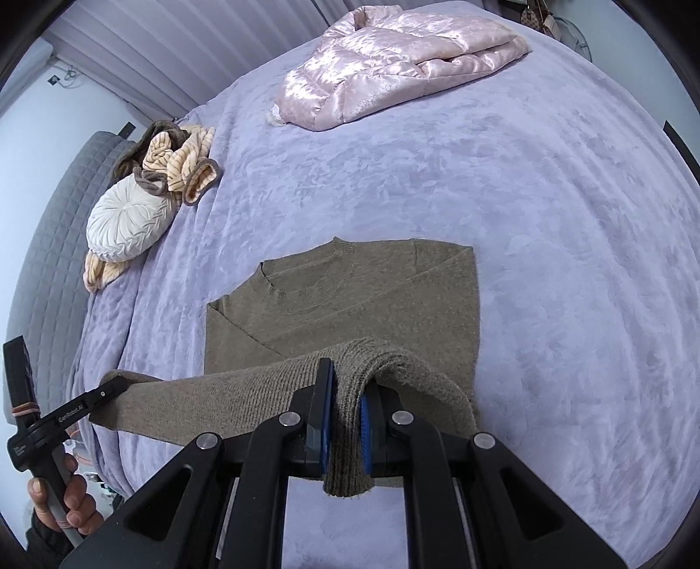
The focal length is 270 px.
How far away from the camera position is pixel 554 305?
0.744 feet

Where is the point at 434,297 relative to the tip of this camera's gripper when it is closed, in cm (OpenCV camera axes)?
(9.9, -3.9, 16.1)

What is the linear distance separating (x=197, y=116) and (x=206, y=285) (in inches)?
43.67

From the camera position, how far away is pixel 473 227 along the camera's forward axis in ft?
0.95

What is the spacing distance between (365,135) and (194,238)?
447 mm

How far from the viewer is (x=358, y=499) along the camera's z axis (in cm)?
24.9

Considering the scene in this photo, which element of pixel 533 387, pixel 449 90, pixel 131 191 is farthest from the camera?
pixel 131 191

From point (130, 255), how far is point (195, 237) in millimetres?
299

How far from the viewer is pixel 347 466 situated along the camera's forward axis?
0.09 m

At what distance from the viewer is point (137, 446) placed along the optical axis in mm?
475

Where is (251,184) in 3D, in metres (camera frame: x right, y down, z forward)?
(-0.202, -0.251, 0.521)

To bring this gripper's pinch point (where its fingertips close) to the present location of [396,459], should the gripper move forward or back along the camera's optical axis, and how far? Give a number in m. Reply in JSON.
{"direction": "back", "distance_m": 0.064}

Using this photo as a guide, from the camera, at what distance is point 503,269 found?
26.2 centimetres

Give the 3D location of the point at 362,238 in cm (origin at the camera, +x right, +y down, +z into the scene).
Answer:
(2.4, -8.3, 35.6)

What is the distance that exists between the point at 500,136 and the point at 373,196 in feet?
0.74

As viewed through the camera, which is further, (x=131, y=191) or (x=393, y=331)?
(x=131, y=191)

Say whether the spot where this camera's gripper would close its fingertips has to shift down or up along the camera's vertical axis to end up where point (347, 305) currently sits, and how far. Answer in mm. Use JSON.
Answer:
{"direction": "up", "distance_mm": 30}

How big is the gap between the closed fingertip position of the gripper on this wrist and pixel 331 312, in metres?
0.22

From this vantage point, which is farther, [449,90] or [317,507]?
[449,90]

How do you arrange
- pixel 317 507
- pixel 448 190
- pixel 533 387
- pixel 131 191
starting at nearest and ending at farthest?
pixel 533 387 < pixel 317 507 < pixel 448 190 < pixel 131 191

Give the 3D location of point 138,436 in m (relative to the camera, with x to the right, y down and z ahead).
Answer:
(-0.543, 0.359, 0.483)

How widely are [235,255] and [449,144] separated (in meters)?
0.41

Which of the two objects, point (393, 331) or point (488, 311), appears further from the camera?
point (393, 331)

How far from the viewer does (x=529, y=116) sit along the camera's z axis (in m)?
0.28

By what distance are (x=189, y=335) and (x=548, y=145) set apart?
2.284ft

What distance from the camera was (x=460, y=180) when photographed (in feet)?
1.02

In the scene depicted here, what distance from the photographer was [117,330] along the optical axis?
63.7 cm
